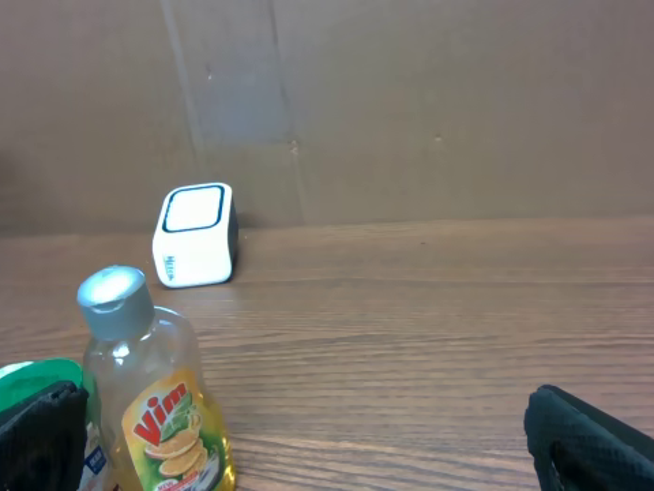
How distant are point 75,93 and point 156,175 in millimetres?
159

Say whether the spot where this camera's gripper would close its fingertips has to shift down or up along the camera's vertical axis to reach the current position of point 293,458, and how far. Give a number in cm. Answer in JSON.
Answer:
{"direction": "down", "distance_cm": 11.0}

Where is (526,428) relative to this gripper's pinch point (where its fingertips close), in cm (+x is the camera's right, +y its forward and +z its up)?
(4.6, 0.2, -0.6)

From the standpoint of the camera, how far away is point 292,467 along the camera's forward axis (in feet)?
0.963

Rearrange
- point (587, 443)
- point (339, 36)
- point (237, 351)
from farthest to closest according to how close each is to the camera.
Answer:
point (339, 36) → point (237, 351) → point (587, 443)

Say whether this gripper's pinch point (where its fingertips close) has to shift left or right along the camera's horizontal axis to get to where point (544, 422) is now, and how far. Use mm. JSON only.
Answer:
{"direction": "right", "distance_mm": 46}

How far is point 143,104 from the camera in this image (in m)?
0.615

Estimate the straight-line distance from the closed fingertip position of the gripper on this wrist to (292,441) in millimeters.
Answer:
241

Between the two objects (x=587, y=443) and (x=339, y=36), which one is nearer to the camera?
(x=587, y=443)

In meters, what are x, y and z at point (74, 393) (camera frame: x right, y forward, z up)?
(-0.051, 0.087, -0.030)

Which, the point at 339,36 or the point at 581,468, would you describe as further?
the point at 339,36

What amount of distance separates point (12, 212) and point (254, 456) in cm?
68.7

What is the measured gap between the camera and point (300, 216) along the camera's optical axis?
65.0cm

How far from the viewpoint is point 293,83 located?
567 mm

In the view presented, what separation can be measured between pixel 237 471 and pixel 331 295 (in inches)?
8.55

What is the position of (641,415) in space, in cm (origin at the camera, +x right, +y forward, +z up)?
(21.2, 30.1, -11.4)

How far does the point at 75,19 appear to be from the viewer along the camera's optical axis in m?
0.578

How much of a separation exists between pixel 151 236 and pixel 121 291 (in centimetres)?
51.0

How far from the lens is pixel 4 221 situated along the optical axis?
753 millimetres

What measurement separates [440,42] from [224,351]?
0.420 m

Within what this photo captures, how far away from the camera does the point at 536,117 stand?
1.759 feet

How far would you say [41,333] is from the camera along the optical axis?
0.469 meters

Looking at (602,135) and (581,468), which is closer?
(581,468)

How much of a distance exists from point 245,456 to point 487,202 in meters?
0.443

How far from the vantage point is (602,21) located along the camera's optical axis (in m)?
0.480

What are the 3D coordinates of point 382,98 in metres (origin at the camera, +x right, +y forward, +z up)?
(0.069, 0.557, 0.184)

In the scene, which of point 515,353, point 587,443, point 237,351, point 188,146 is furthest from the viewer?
point 188,146
